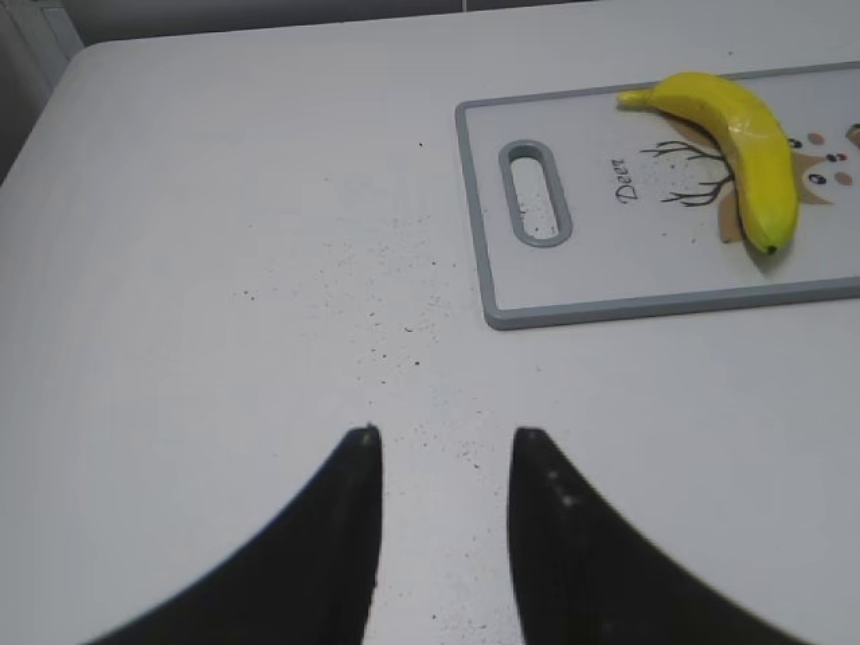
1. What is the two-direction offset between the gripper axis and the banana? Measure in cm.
20.7 cm right and 2.1 cm up should do it.
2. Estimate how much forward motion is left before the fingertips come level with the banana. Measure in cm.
35.9 cm.
